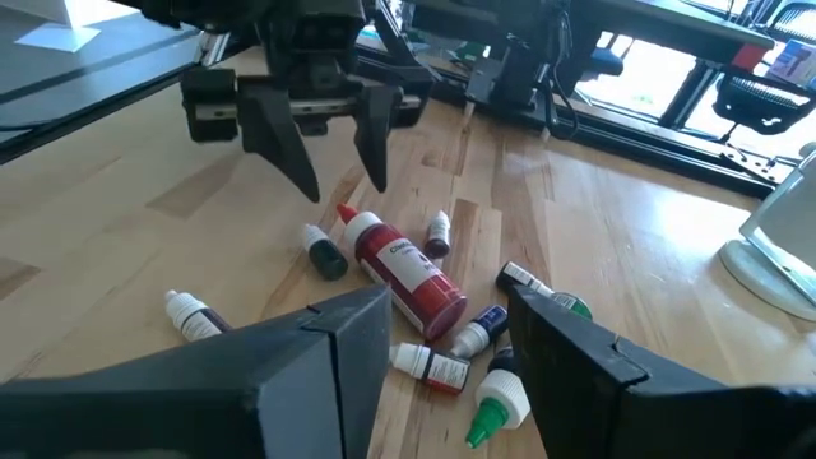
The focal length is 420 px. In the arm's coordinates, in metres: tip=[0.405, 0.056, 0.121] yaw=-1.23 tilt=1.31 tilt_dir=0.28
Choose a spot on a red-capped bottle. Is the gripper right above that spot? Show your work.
Red-capped bottle: pixel (431, 301)
Spot straight below the gripper: below the picture
Error right in the picture ≈ 0.018 m
Error up in the picture ≈ 0.093 m
Picture right, in the arm's axes = (cos(yaw), sin(yaw)) = (cos(-1.23), sin(-1.23)) = (0.334, -0.942)
Picture up, in the arm's axes = (-sin(yaw), cos(yaw)) = (0.942, 0.334)
Move = error right × picture right + error up × picture up = 0.018 × (0.334, -0.942) + 0.093 × (0.942, 0.334) = (0.094, 0.014) m
Goal = tip + move = (0.405, 0.056) + (0.094, 0.014) = (0.499, 0.070) m
Length of the move = √(0.094² + 0.014²) = 0.095 m
Lined up (within 0.02 m)? 0.095 ≥ 0.02, so no
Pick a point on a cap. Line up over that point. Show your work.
Cap: pixel (361, 221)
Spot straight below the gripper: below the picture
Error right in the picture ≈ -0.029 m
Error up in the picture ≈ 0.154 m
Picture right, in the arm's axes = (cos(yaw), sin(yaw)) = (cos(-1.23), sin(-1.23)) = (0.334, -0.942)
Picture up, in the arm's axes = (-sin(yaw), cos(yaw)) = (0.942, 0.334)
Move = error right × picture right + error up × picture up = -0.029 × (0.334, -0.942) + 0.154 × (0.942, 0.334) = (0.135, 0.079) m
Goal = tip + move = (0.405, 0.056) + (0.135, 0.079) = (0.540, 0.135) m
Length of the move = √(0.135² + 0.079²) = 0.156 m
Already lined up (within 0.02 m)? 0.156 ≥ 0.02, so no
